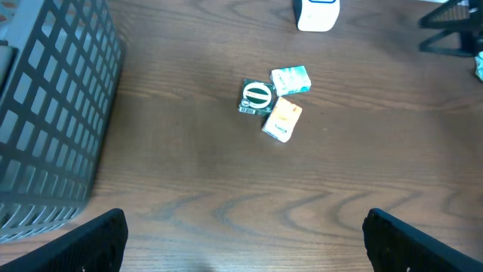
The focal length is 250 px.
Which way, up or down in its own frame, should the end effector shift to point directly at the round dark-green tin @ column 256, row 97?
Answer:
Down.
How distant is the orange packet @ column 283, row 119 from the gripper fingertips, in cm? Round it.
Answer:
38 centimetres.
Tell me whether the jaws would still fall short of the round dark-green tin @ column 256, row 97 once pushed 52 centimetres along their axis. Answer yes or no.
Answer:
No.
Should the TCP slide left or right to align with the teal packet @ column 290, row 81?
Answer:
Right.
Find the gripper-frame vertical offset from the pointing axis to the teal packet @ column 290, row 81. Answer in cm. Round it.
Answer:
Down by 4 centimetres.
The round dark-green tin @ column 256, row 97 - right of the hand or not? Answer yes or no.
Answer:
Yes.
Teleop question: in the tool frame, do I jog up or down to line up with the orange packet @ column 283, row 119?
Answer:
Down.
